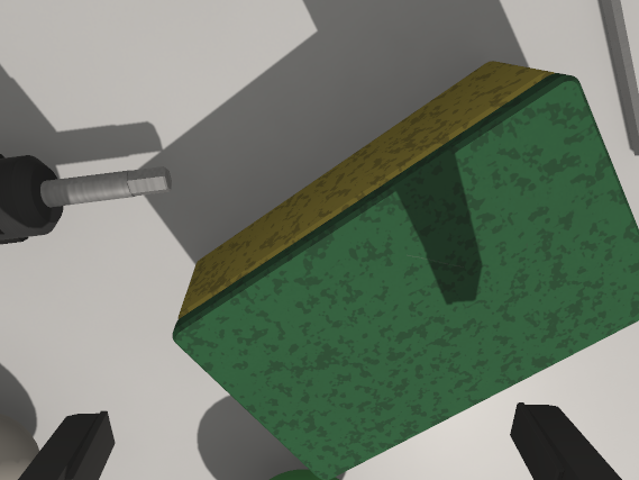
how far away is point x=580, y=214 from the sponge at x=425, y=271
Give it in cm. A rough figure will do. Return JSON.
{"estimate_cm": 4}
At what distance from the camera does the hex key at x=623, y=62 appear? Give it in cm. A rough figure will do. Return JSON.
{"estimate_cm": 13}
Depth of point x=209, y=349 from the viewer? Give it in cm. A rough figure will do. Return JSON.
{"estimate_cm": 12}
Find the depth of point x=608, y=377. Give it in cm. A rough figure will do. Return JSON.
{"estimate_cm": 19}
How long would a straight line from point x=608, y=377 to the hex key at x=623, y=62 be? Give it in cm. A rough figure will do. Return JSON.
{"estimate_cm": 12}
